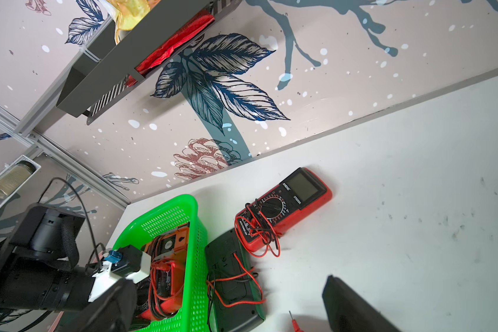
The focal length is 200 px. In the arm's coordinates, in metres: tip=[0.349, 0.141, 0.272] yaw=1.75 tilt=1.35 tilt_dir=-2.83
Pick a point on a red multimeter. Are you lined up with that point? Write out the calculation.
Red multimeter: at (299, 195)
Spot straight below the gripper: below the picture
Offset right in the picture ≈ 0.027 m
Offset up in the picture ≈ 0.225 m
Picture right, in the arm's axes = (cos(yaw), sin(yaw)) = (cos(1.75), sin(1.75)) = (-0.178, 0.984)
Picture up, in the arm's axes = (-sin(yaw), cos(yaw)) = (-0.984, -0.178)
Move = offset right * picture right + offset up * picture up = 0.027 * (-0.178, 0.984) + 0.225 * (-0.984, -0.178) = (-0.226, -0.013) m
Goal = tip + move = (0.349, 0.141) + (-0.226, -0.013) = (0.123, 0.128) m
Distance to move = sqrt((-0.226)^2 + (-0.013)^2) = 0.226 m
Lined up (within 0.02 m)? 0.226 >= 0.02, so no
